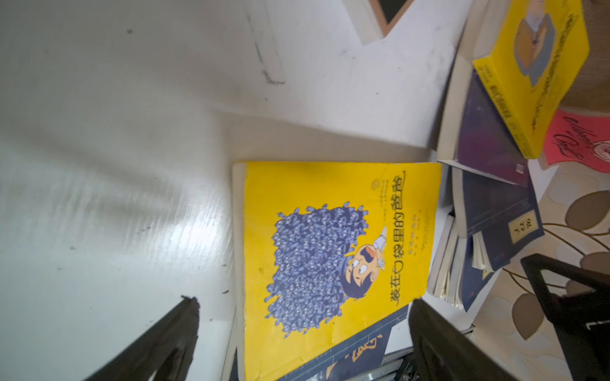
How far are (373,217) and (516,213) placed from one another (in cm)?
30.3

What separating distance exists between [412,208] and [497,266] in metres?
0.199

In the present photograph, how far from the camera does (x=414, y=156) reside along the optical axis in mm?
222

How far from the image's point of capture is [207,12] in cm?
10.4

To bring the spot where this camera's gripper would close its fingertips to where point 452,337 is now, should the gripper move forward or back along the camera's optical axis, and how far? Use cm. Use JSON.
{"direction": "back", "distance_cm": 2.5}

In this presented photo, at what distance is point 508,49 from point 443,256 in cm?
24.8

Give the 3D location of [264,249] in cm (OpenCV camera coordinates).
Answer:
(-2.3, 3.3, 12.5)

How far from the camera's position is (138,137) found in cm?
10.6

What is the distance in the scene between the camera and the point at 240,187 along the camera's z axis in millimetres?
118

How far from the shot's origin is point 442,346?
0.238 feet

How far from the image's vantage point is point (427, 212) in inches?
8.62

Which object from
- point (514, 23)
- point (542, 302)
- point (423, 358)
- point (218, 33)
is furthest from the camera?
point (542, 302)

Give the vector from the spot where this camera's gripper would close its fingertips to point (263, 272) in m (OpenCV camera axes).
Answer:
(-0.024, -0.004, 0.032)

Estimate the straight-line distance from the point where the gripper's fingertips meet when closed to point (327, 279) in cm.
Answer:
6.8

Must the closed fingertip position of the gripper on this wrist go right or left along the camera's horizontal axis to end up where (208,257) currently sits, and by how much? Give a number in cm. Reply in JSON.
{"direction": "left", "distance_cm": 6.5}

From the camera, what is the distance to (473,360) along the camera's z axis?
0.062 m

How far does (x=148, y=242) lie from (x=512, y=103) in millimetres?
332

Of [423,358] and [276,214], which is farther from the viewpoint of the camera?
[276,214]

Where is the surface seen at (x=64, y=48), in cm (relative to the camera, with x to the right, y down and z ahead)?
(-9.7, -5.4, 8.6)

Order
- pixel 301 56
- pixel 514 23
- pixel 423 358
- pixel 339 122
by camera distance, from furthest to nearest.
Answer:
pixel 514 23 → pixel 339 122 → pixel 301 56 → pixel 423 358

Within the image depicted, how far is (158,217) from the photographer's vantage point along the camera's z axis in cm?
12.1

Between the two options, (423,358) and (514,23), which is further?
(514,23)

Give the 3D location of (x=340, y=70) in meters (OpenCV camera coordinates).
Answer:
(0.026, -0.079, 0.149)

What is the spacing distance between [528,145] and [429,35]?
0.204 metres

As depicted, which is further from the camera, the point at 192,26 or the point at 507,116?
the point at 507,116

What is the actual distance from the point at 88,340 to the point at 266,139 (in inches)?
6.00

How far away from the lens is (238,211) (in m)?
0.121
